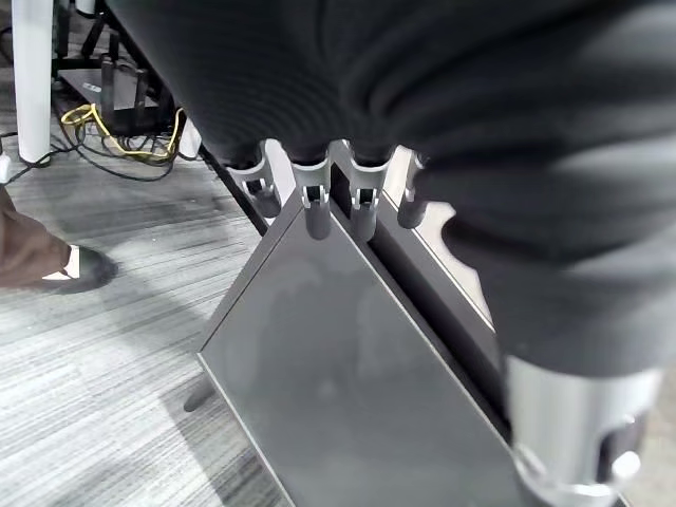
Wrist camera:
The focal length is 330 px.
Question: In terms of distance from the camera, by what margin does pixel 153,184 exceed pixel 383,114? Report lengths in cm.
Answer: 88.6 cm.

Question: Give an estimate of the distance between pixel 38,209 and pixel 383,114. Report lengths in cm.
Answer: 98.8 cm.

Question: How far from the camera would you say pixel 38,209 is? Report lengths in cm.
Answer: 74.6 cm.

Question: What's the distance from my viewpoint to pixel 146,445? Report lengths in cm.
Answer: 63.4 cm.

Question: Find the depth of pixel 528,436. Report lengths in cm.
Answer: 7.8 cm.

